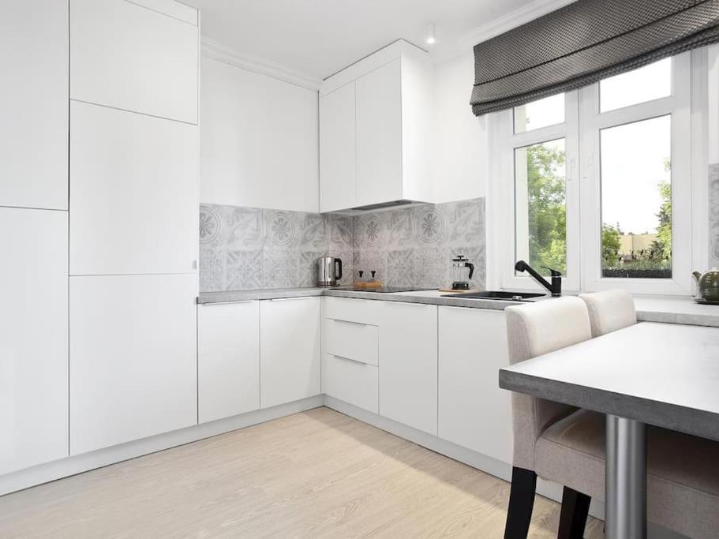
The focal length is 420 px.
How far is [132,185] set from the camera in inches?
89.4

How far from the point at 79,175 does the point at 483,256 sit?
2.34 m

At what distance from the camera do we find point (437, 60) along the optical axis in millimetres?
3075

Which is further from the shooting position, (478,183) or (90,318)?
(478,183)

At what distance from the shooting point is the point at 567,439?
1.09 m

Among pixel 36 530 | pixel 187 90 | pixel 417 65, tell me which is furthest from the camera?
pixel 417 65

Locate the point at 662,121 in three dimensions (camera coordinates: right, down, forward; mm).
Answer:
(1503, -731, 2097)

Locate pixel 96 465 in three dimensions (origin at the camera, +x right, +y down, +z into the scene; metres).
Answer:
(-1.36, 1.01, 2.19)

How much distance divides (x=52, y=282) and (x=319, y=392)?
5.82 feet

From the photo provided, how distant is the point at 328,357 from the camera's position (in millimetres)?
3051

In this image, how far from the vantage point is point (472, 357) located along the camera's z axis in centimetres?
212

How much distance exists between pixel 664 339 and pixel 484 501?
3.61 ft

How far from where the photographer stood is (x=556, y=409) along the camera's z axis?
124cm

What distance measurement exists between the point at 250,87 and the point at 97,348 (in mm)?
2114

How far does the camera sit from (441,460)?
2272mm

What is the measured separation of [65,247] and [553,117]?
2.76 meters

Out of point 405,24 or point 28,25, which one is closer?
point 28,25

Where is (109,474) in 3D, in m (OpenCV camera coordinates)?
(-1.26, 1.03, 2.13)

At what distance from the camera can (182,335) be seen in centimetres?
244

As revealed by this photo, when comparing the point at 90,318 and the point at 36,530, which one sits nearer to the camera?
the point at 36,530

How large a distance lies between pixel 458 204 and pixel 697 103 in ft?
4.42

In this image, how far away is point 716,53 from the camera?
1.84 m

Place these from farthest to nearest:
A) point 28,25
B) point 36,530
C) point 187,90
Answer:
1. point 187,90
2. point 28,25
3. point 36,530
